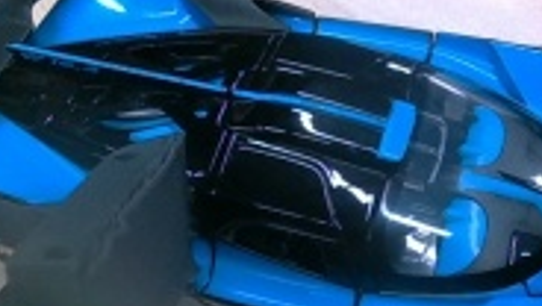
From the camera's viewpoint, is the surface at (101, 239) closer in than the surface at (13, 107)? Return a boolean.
true
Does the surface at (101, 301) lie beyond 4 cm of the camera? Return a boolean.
true
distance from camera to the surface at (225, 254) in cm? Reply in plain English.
10.6 cm from the camera.
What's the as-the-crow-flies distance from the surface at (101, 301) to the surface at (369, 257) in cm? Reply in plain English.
approx 4.6 cm
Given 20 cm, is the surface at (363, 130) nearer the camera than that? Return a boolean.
true
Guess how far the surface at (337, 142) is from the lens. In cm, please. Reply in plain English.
Somewhere near 10.2 cm.
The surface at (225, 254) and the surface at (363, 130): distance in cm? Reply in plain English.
Estimated: 3.0 cm.
